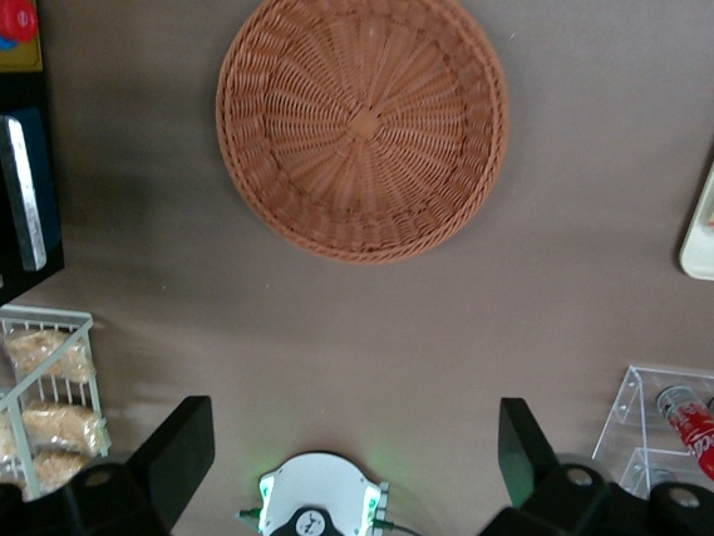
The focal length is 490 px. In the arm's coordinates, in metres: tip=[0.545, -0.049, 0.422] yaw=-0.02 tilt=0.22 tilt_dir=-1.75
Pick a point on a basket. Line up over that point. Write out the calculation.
Basket: at (363, 111)
Spot straight below the gripper: (394, 160)
Offset right in the image ≈ -0.033 m
Offset up in the image ≈ 0.053 m
Image right, in the arm's axes = (cos(yaw), sin(yaw)) = (cos(-0.02), sin(-0.02)) = (1.000, -0.020)
Image up, in the arm's axes = (-sin(yaw), cos(yaw)) = (0.020, 1.000)
Move = offset right × image right + offset up × image up = -0.033 × (1.000, -0.020) + 0.053 × (0.020, 1.000) = (-0.032, 0.054) m
Target = tip + move = (0.545, -0.049) + (-0.032, 0.054) = (0.513, 0.005) m
Length of the move = √((-0.032)² + 0.054²) = 0.063 m
Lined up to begin with (within 0.02 m)? 0.063 ≥ 0.02, so no
